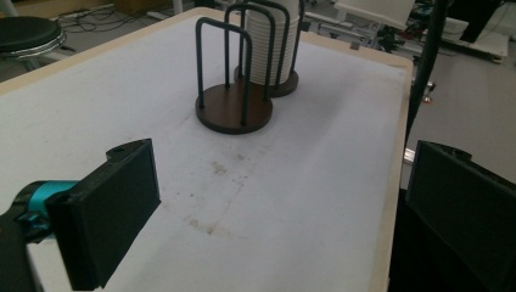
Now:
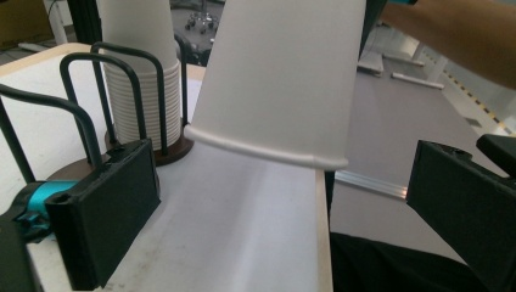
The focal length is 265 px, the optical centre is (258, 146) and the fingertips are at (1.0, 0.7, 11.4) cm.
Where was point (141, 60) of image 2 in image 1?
[277, 11]
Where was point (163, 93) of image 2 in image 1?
[286, 39]
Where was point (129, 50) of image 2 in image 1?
[269, 3]
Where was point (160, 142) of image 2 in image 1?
[274, 79]
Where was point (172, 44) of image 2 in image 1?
[296, 1]
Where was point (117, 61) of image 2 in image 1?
[262, 9]
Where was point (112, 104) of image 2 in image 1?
[247, 46]
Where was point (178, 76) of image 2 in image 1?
[295, 28]
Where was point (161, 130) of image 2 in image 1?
[278, 69]
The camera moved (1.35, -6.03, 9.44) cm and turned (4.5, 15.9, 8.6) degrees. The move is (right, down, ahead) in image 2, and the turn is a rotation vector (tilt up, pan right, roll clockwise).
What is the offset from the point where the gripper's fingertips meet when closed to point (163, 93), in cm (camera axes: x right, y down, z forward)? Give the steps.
Match in image 1: (286, 39)
Lens distortion: small
With the camera's turn undone = (286, 39) rotated by (-4.5, -15.9, -8.6) degrees = (198, 64)
Disparity in x = 198 − 163 = 35 px
Pixels from centre = 198 − 258 = -60 px
Depth = (focal length × move right − pixels from centre × move ahead) ÷ disparity = (265 × 1.35 − (-60) × 9.44) ÷ 35 = (357.75 − (-566.4)) ÷ 35 = 924.15 ÷ 35 = 26.4 cm
Right of the camera = (x − centre x) × depth ÷ focal length = (163 − 258) × 26.4 ÷ 265 = -9.5 cm
Down from the camera = (y − centre y) × depth ÷ focal length = (93 − 146) × 26.4 ÷ 265 = -5.3 cm
From the fingertips = (right, down, depth) − fingertips = (-9.5, -5.3, 26.4) − (1.0, 0.7, 11.4) = (-10.5, -6.0, 15.0) cm
If I closed now, would that point be between the fingertips? no
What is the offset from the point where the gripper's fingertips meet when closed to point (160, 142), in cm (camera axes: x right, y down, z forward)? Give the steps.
Match in image 1: (274, 79)
Lens distortion: small
With the camera's turn undone = (274, 79) rotated by (-4.5, -15.9, -8.6) degrees = (191, 103)
Disparity in y = 103 − 142 = -39 px
Pixels from centre = 103 − 146 = -43 px
Depth = (focal length × move down − pixels from centre × move ahead) ÷ disparity = (265 × (-6.03) − (-43) × 9.44) ÷ (-39) = (-1597.95 − (-405.92)) ÷ (-39) = -1192.03 ÷ (-39) = 30.6 cm
Right of the camera = (x − centre x) × depth ÷ focal length = (160 − 258) × 30.6 ÷ 265 = -11.3 cm
Down from the camera = (y − centre y) × depth ÷ focal length = (142 − 146) × 30.6 ÷ 265 = -0.5 cm
From the fingertips = (right, down, depth) − fingertips = (-11.3, -0.5, 30.6) − (1.0, 0.7, 11.4) = (-12.3, -1.2, 19.2) cm
If I closed now, would that point be between the fingertips? no
